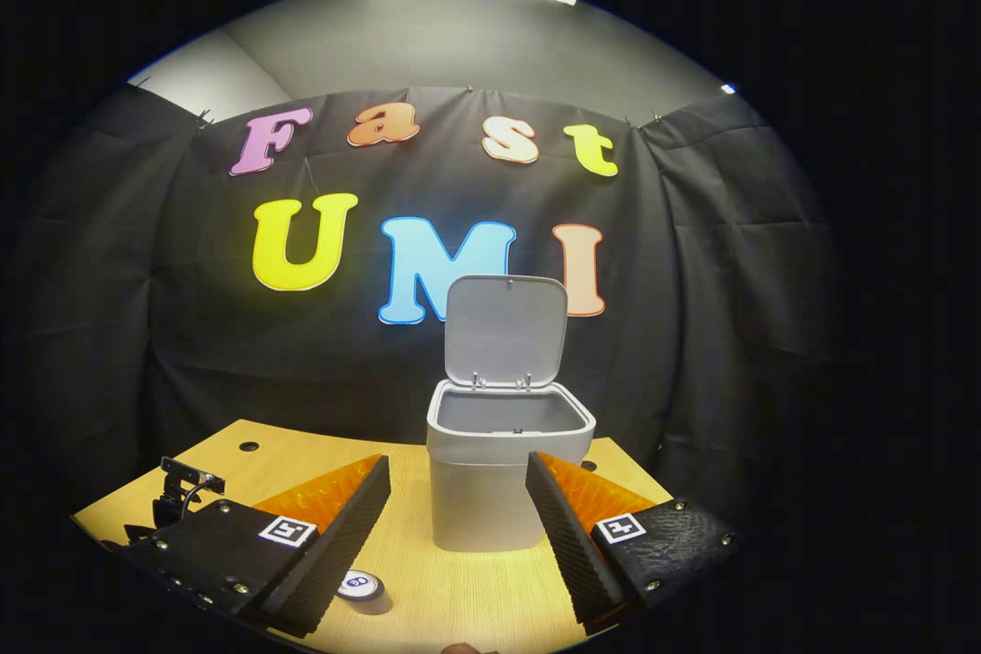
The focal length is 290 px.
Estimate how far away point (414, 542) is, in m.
0.352
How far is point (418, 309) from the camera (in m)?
0.703
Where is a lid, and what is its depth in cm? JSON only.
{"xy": [506, 307], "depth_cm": 45.1}
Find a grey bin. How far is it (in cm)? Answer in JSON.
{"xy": [506, 414], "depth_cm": 48.4}
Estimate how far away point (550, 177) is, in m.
0.727
